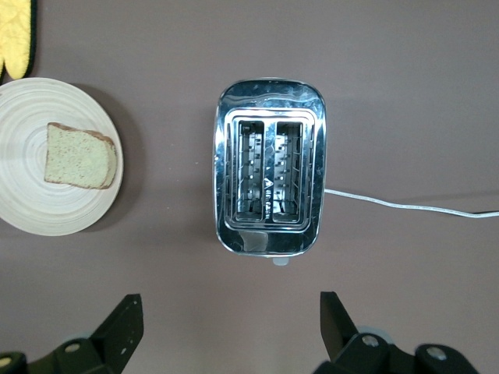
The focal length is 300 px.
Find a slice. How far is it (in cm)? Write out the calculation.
Position in the image: (80, 155)
Edges: (48, 151), (116, 163)
Size in the image = sqrt((116 - 48)^2 + (163 - 151)^2) = 69 px
Real size: about 13.9 cm
Depth = focal length * real size / size in the image = 300 * 13.9 / 69 = 60.4 cm
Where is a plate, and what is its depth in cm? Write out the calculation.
Position in the image: (40, 206)
Edges: (61, 82), (61, 234)
Size in the image = 234 - 82 = 152 px
Real size: about 29.6 cm
Depth = focal length * real size / size in the image = 300 * 29.6 / 152 = 58.4 cm
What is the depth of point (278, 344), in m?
0.65
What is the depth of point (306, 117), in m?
0.41
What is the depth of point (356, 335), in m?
0.11
